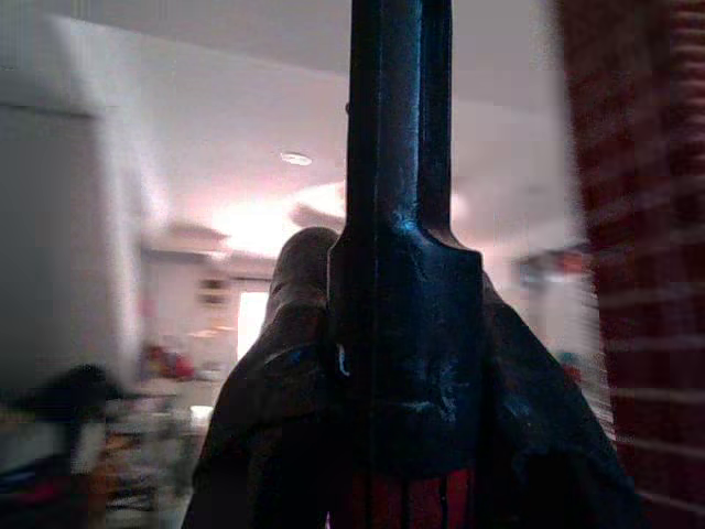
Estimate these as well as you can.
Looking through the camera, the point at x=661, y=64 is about 45.8 cm away.
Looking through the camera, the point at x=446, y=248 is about 5.7 cm away.
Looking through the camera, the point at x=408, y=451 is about 5.6 cm away.
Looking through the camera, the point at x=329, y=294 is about 6.5 cm away.
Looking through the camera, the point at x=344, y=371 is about 6.0 cm away.
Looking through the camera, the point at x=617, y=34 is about 50.5 cm away.
